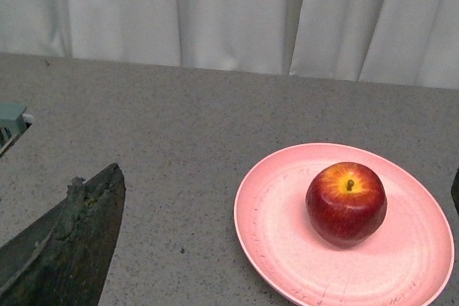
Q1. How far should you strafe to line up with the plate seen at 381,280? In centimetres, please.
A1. 12.0 cm to the right

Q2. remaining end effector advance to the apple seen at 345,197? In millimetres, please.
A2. About 203 mm

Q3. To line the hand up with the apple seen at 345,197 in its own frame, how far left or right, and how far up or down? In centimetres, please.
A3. 8.4 cm to the right, 19.9 cm down

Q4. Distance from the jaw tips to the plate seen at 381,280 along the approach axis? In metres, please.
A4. About 0.166 m

